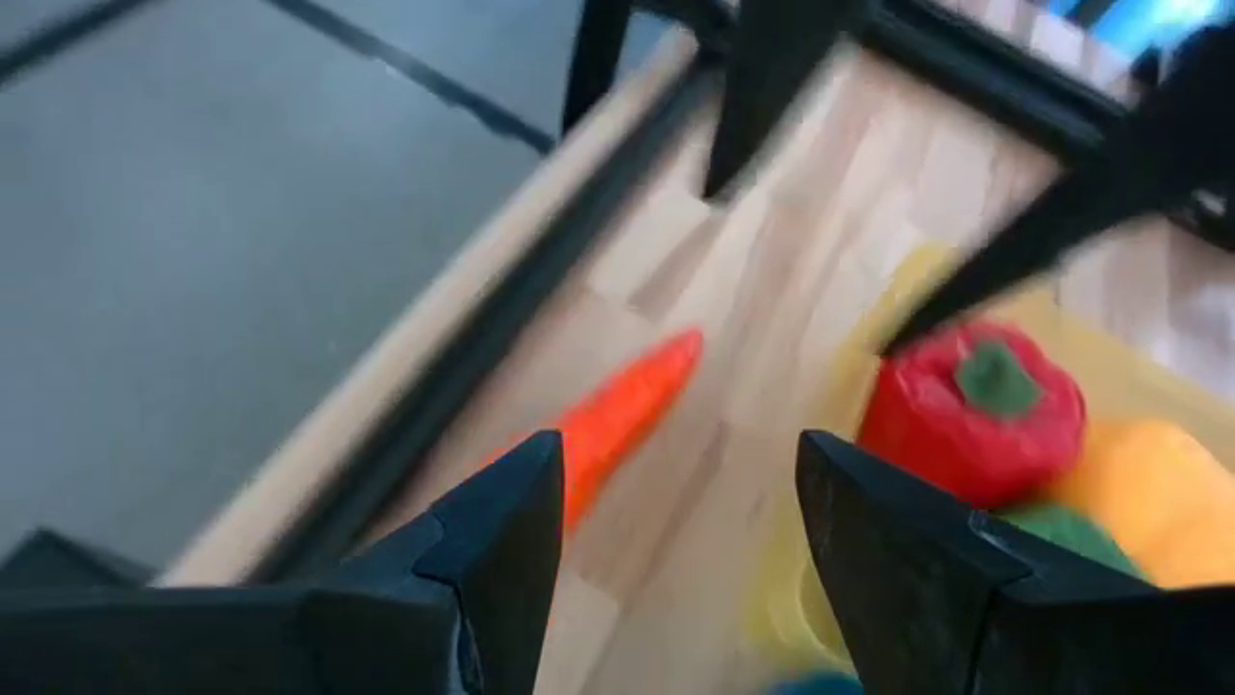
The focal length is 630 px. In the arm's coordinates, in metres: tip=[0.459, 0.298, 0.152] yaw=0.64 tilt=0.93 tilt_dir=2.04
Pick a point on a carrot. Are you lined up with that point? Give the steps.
Carrot: at (622, 410)
Going straight down, the gripper lands at: (568, 612)
Gap right in the image ≈ 0.015 m
Gap up in the image ≈ 0.071 m
Image right, in the arm's axes = (cos(yaw), sin(yaw)) = (cos(0.64), sin(0.64)) = (0.802, 0.597)
Image up, in the arm's axes = (-sin(yaw), cos(yaw)) = (-0.597, 0.802)
Move = gap right × image right + gap up × image up = 0.015 × (0.802, 0.597) + 0.071 × (-0.597, 0.802) = (-0.030, 0.066) m
Target = tip + move = (0.459, 0.298) + (-0.030, 0.066) = (0.429, 0.364) m
Distance to move = √((-0.030)² + 0.066²) = 0.072 m
Lined up (within 0.02 m)? 0.072 ≥ 0.02, so no
